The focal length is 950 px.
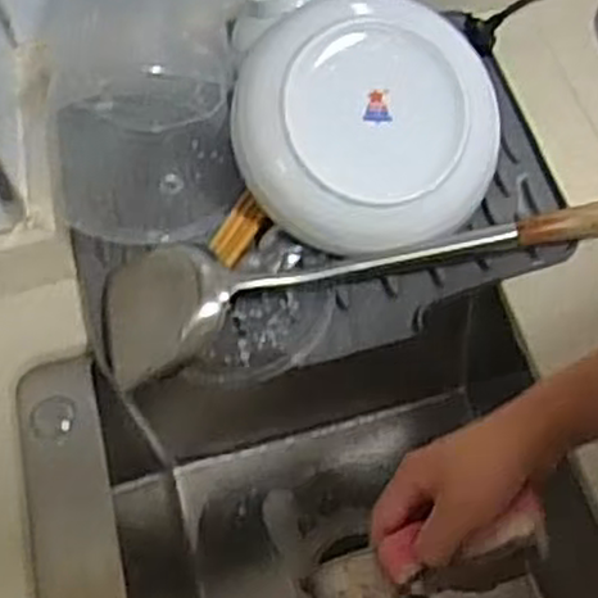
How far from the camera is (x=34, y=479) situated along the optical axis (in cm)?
65.1

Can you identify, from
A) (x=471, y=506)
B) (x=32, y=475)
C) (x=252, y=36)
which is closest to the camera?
(x=471, y=506)

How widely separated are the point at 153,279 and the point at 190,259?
0.03 metres

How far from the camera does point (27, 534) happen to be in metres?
0.62

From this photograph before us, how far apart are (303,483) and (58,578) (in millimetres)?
261

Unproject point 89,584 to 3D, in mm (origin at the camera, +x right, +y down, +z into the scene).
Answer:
(-137, 187, 624)

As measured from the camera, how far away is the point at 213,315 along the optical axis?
666 mm

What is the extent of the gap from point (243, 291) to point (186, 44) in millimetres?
172

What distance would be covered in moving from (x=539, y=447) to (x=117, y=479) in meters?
0.46

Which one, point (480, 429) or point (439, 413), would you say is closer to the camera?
point (480, 429)

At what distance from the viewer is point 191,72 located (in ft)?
2.18

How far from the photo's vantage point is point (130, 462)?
0.84 metres

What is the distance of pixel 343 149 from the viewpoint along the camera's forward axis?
0.66m

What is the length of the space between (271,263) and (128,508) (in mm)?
288

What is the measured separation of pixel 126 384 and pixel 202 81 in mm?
216

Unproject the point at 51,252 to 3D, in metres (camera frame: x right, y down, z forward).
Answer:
(-0.178, -0.033, 0.711)

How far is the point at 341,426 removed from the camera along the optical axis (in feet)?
2.78

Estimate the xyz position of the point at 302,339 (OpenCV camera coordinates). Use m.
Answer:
(0.003, 0.029, 0.674)

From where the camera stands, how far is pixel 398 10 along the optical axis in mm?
690

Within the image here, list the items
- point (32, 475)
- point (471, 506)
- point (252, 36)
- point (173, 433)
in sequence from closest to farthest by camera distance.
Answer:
point (471, 506), point (32, 475), point (252, 36), point (173, 433)

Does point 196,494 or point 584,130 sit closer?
point 584,130

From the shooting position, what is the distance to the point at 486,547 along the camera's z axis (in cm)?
49.1

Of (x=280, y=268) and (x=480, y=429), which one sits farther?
(x=280, y=268)
